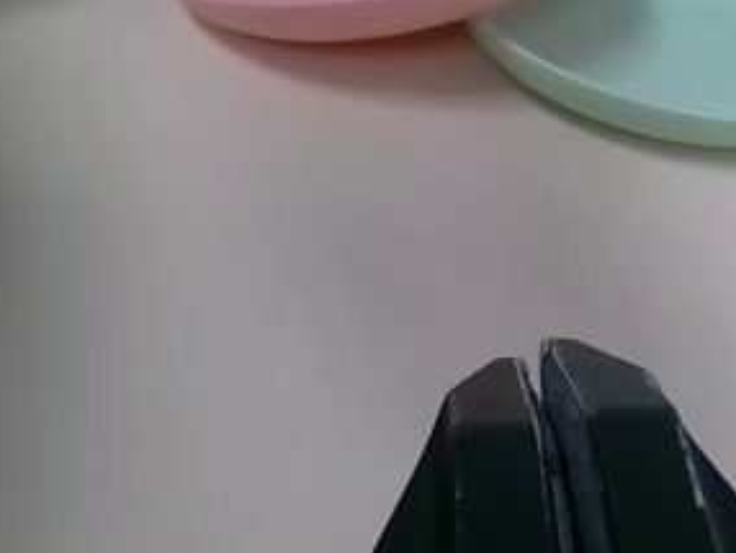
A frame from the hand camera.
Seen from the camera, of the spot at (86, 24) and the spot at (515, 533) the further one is the spot at (86, 24).
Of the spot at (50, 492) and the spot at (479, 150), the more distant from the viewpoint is the spot at (479, 150).
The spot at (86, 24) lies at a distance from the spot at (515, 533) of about 15 inches.
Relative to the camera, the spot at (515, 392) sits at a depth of 3 inches.
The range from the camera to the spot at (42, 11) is 17 inches.
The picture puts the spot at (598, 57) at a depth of 17 inches.
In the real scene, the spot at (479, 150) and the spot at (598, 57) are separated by 4 inches, point to point.
